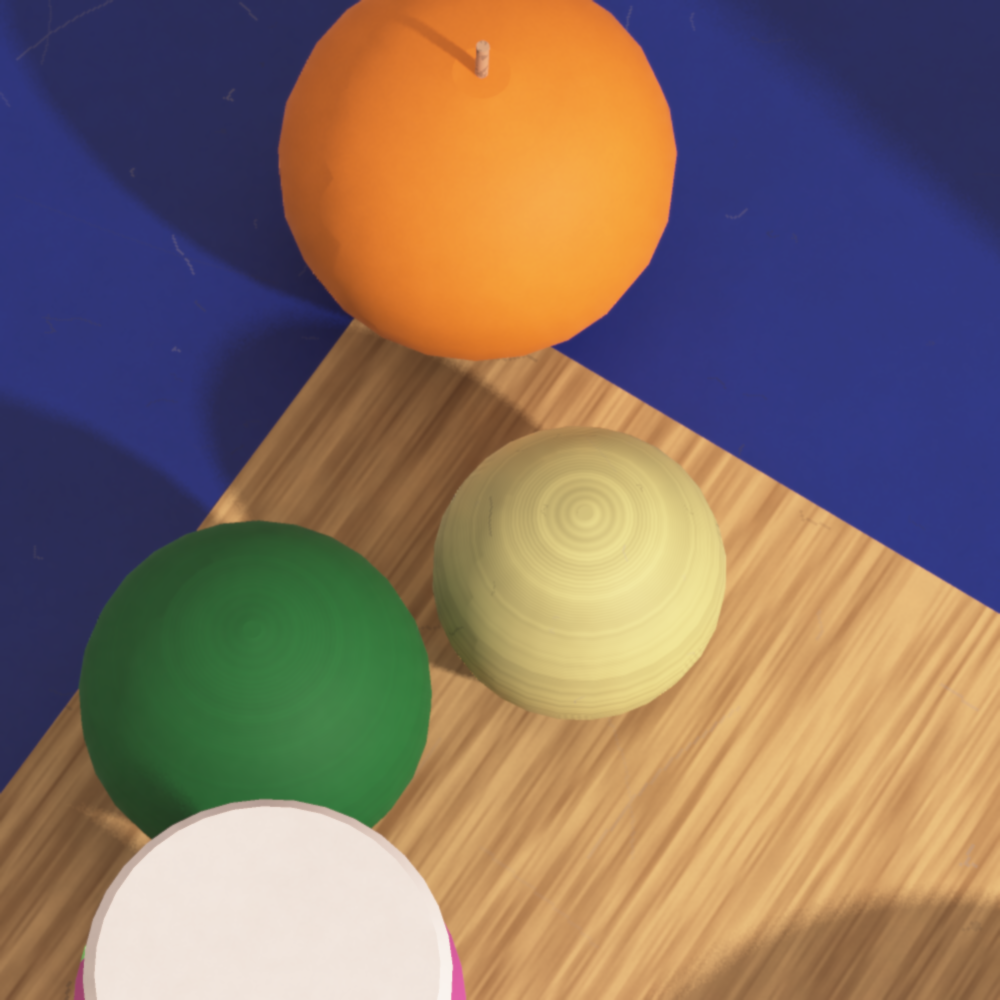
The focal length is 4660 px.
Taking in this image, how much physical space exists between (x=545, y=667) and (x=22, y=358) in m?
0.139

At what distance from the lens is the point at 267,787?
2.796 feet

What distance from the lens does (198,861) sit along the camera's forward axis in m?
0.772

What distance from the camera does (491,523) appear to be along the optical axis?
0.878 meters

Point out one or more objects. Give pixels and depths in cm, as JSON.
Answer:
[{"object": "ball", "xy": [579, 572], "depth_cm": 87.1}]

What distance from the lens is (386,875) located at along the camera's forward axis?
2.533 feet

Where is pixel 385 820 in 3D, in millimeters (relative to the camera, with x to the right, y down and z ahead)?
(-22, 62, 908)

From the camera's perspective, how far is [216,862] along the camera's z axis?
2.533ft

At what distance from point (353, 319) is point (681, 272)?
68mm

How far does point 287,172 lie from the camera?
914 millimetres

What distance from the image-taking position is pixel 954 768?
91.5 centimetres

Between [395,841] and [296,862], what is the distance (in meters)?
0.134

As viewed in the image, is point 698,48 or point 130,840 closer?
point 130,840

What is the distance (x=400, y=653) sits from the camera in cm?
86.5

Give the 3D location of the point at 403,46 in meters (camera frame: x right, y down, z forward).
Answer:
(-0.019, -0.087, 0.897)

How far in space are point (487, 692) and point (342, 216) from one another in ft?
0.324

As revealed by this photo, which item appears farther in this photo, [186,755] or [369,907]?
[186,755]
